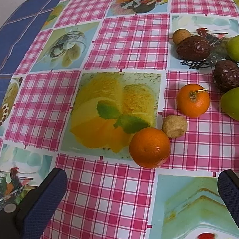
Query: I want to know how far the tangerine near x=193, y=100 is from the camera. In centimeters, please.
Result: I'd say 17.6 cm.
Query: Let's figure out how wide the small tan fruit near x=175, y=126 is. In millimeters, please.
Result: Best guess: 26 mm.
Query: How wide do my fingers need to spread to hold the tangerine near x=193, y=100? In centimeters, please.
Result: Best guess: 3.6 cm.
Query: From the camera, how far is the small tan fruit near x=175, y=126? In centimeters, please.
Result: Roughly 17.7 cm.
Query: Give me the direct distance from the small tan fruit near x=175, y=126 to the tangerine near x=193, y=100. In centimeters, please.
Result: Straight line: 3.2 cm.
